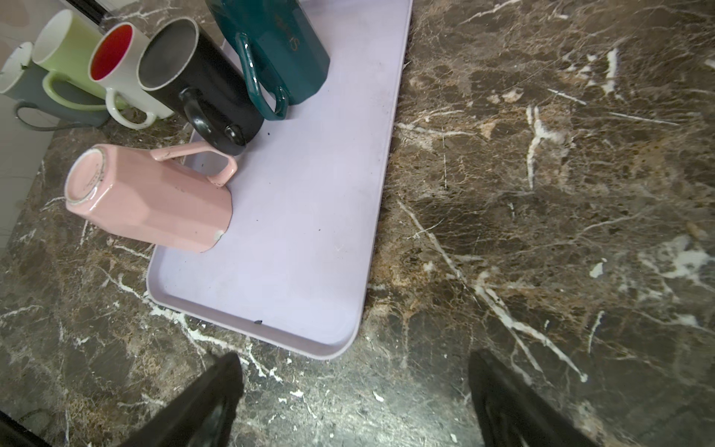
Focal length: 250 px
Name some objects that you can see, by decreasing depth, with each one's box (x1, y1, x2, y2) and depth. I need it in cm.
1. white mug: [88, 22, 173, 130], 34.7 cm
2. lavender plastic tray: [147, 0, 412, 359], 24.8 cm
3. dark teal mug: [206, 0, 330, 120], 23.6 cm
4. black mug: [137, 18, 264, 155], 22.4 cm
5. pink mug: [64, 142, 237, 252], 20.9 cm

